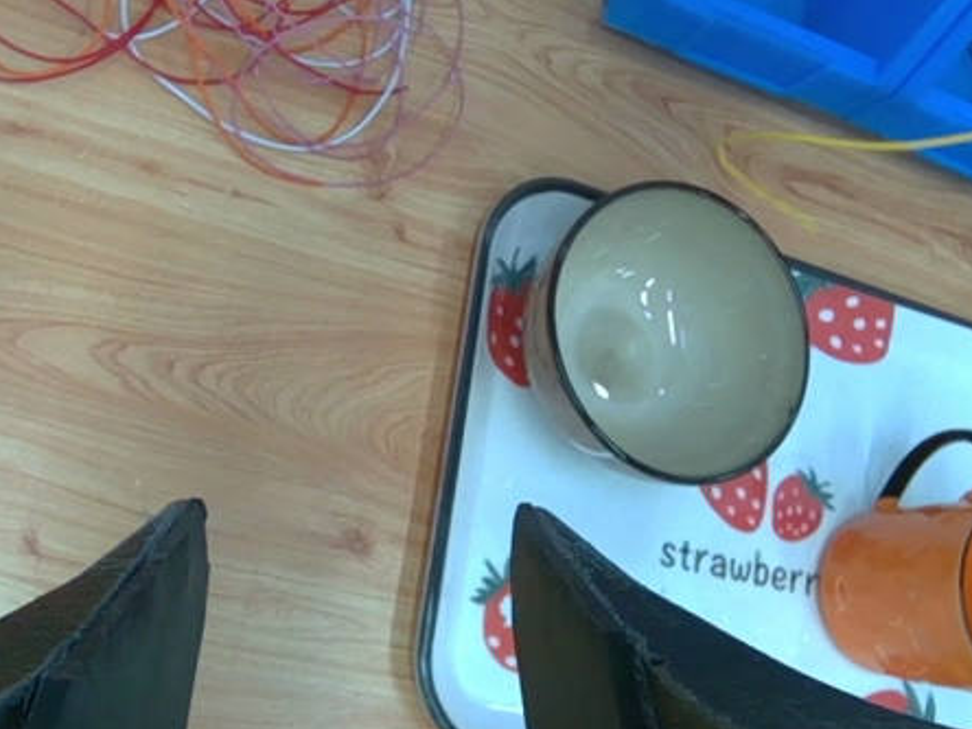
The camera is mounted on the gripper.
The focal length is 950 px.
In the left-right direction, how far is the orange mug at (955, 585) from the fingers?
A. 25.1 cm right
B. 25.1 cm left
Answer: A
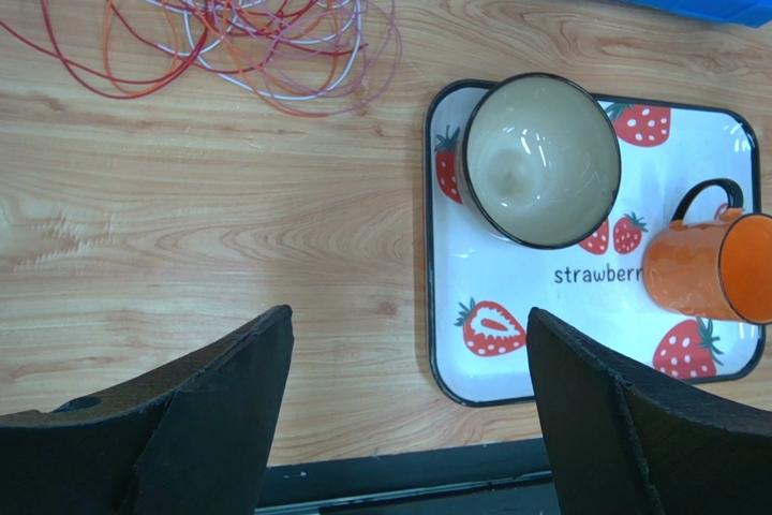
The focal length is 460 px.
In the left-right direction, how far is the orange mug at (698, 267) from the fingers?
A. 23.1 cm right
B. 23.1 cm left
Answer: A
